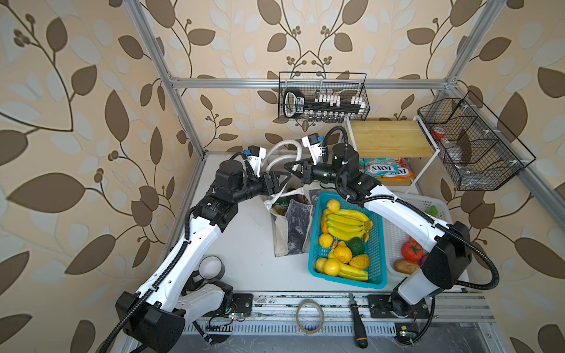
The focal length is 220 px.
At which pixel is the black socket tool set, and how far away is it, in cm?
(325, 108), 84.9 cm
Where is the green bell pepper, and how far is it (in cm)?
(356, 244), 83.3 cm
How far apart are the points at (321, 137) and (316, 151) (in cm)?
4.4
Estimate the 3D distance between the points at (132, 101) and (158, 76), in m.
0.206
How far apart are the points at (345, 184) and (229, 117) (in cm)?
75.1
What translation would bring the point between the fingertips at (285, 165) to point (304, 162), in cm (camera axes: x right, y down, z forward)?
5.8, -0.8, -5.3
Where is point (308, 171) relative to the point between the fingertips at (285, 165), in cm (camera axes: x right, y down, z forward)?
6.8, 2.0, -7.5
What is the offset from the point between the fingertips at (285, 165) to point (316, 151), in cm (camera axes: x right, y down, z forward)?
9.5, -4.0, -5.5
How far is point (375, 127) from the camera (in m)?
0.857
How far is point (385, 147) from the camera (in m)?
0.785
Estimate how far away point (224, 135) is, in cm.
116.9
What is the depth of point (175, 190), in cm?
100.8
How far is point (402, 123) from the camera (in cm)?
88.1
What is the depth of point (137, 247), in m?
0.779
